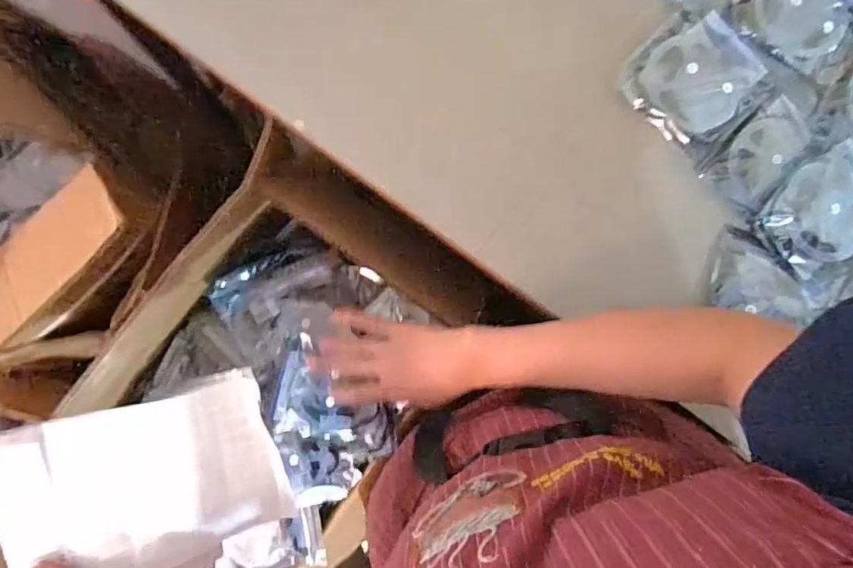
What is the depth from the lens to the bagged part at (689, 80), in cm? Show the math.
Edges: (748, 38), (660, 134)
Physical size across the line of sight ~ 13.0 cm
Size in pixels = sqrt((748 - 660)**2 + (134 - 38)**2) = 130 px
Focal length ~ 560 px
Distance from the camera = focal length * physical size / size in pixels = 560 * 13.0 / 130 = 56.0 cm
